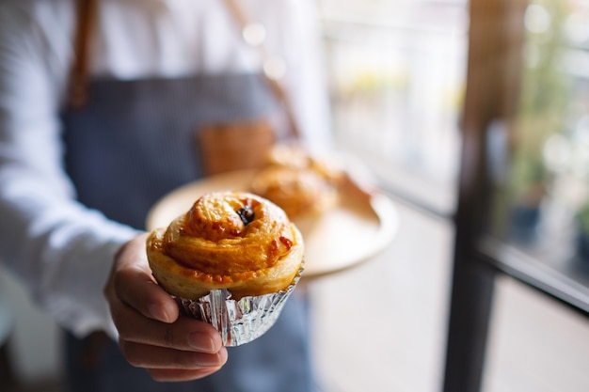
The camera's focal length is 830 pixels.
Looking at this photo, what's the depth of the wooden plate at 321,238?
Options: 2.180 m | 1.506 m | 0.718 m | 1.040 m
0.718 m

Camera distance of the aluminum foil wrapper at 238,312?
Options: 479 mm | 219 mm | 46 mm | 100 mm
479 mm

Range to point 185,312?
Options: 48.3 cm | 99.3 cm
48.3 cm

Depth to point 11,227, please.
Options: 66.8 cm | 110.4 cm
66.8 cm

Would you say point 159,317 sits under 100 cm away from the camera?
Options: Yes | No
Yes

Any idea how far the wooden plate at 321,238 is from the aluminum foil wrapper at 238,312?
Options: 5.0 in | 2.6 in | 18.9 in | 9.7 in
9.7 in

